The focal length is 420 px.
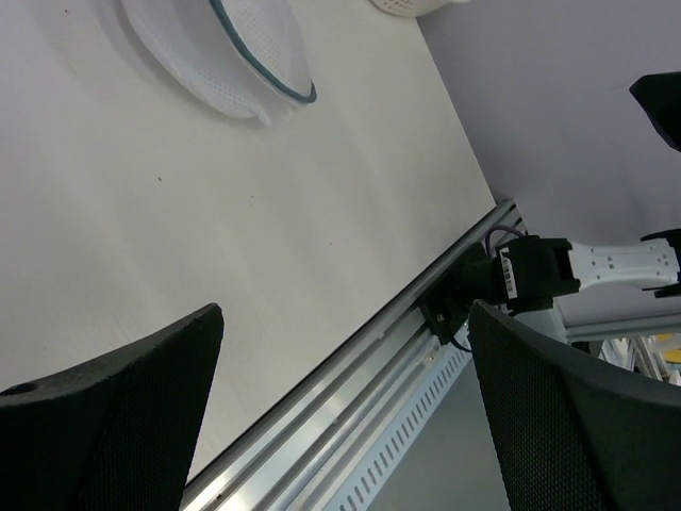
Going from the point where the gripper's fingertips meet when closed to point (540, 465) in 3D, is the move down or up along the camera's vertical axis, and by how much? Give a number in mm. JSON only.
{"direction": "down", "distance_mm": 29}

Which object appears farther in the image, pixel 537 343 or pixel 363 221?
pixel 363 221

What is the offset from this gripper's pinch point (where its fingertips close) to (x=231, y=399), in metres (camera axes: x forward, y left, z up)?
(0.178, 0.089, -0.094)

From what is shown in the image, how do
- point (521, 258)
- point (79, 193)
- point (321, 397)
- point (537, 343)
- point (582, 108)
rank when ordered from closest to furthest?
point (537, 343) → point (79, 193) → point (321, 397) → point (521, 258) → point (582, 108)

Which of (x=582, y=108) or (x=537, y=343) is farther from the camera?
(x=582, y=108)

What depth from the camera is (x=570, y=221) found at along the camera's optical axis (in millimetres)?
762

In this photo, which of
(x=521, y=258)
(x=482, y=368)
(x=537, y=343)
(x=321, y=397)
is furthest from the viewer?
(x=521, y=258)

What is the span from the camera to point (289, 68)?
0.35 meters

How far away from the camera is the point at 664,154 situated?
24.95 inches

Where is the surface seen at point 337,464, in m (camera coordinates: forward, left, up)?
(0.384, 0.008, -0.192)

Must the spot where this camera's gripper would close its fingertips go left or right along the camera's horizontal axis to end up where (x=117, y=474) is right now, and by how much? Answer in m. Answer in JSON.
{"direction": "left", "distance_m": 0.043}

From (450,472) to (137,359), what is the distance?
1.622ft

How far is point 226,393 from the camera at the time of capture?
326mm

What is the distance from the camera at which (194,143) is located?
1.168ft

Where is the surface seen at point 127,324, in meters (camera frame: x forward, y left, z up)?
(0.288, 0.152, -0.046)

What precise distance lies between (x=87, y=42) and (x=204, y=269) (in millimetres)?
193

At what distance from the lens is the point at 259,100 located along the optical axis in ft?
1.15

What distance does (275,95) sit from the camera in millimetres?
338

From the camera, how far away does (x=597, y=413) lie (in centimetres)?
7.2

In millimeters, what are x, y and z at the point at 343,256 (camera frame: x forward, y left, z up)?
(451, 3, 2)

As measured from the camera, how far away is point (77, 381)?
3.14 inches

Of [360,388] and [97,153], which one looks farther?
[360,388]

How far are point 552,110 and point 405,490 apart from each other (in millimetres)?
629

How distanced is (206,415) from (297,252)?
6.55 inches

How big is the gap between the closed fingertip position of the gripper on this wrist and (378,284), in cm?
33.4

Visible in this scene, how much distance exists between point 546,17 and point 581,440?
760 mm

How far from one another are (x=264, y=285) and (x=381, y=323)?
15.5 centimetres
